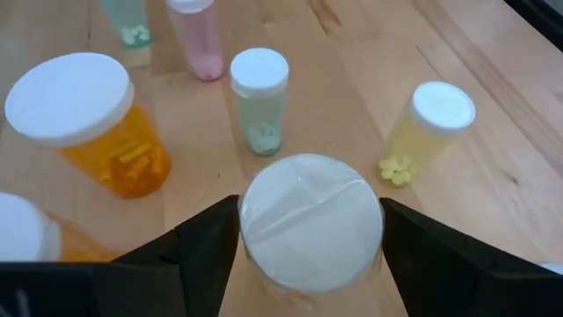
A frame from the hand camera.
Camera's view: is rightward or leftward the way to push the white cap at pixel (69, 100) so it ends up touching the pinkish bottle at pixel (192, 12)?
rightward

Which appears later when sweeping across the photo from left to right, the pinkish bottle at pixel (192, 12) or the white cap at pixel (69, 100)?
the pinkish bottle

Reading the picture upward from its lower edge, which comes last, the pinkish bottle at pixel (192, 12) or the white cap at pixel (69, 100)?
the pinkish bottle

